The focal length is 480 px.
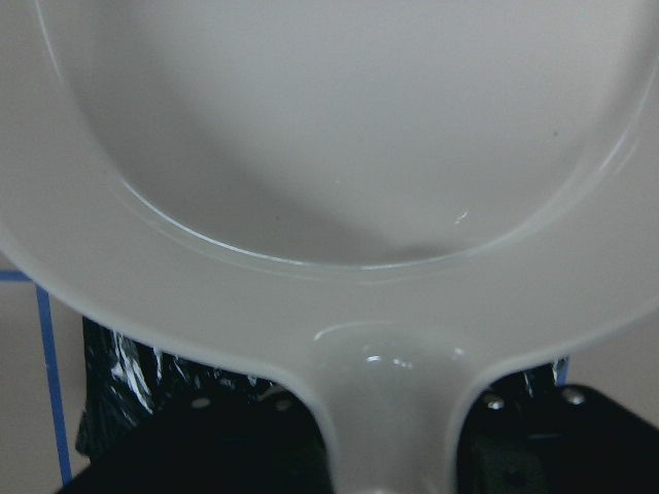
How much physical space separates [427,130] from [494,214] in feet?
0.136

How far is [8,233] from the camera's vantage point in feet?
0.423

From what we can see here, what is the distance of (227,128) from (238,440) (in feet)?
0.390

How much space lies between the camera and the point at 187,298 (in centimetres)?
14.8

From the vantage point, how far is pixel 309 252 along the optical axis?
0.185 m

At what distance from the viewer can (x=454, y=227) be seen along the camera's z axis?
0.185 m

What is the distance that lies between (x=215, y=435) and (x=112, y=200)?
0.101m

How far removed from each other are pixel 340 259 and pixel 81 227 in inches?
3.49

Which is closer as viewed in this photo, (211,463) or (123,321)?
(211,463)

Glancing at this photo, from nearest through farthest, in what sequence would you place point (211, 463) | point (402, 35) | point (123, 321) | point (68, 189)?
point (211, 463)
point (123, 321)
point (68, 189)
point (402, 35)

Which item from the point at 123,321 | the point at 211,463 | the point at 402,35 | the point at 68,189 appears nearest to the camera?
the point at 211,463

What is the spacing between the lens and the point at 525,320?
0.485 feet

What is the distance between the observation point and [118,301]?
0.135 metres

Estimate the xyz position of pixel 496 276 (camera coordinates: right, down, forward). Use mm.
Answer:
(56, 11, 170)

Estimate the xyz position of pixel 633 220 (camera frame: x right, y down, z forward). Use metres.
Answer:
(0.103, -0.009, 0.167)

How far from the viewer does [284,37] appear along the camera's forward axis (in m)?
0.170

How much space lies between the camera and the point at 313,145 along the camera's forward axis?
0.589 ft

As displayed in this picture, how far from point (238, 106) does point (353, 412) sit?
115 mm

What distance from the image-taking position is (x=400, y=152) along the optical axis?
18.1 cm

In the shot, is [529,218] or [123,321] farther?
[529,218]

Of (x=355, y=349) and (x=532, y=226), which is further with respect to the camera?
(x=532, y=226)

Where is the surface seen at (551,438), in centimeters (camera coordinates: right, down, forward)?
(4.3, 3.9, 9.7)

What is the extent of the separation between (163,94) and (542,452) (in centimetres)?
16.2
